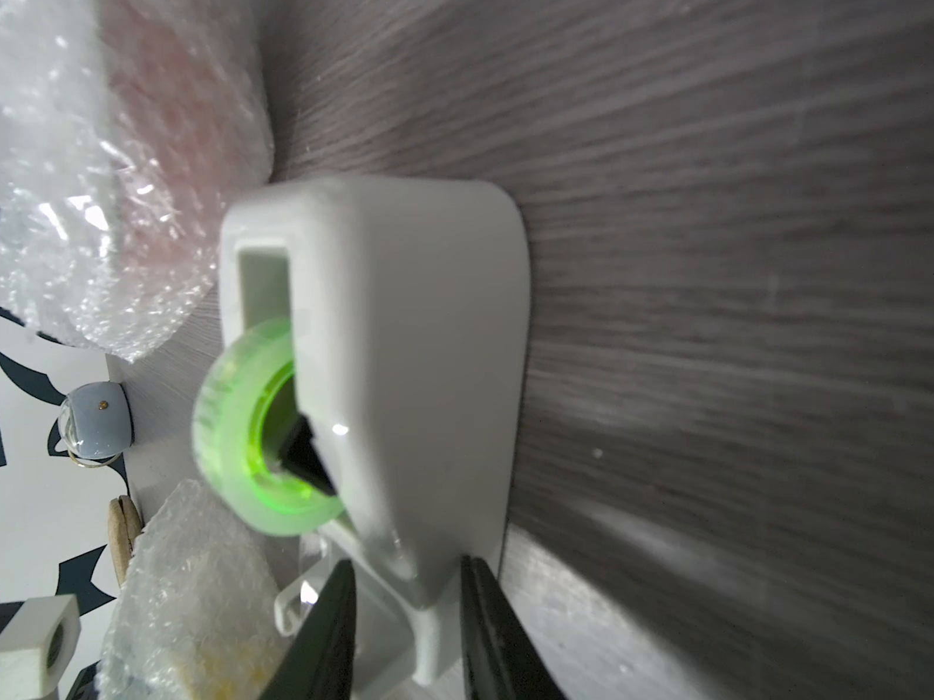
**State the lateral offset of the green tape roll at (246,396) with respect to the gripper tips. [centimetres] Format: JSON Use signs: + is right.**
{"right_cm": -3.5}

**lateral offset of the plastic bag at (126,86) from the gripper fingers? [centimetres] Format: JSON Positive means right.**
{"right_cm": -7.4}

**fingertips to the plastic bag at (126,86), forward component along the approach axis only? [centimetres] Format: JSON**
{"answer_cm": 5.2}

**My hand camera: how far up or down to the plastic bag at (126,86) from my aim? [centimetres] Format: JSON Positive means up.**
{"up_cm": 9.9}

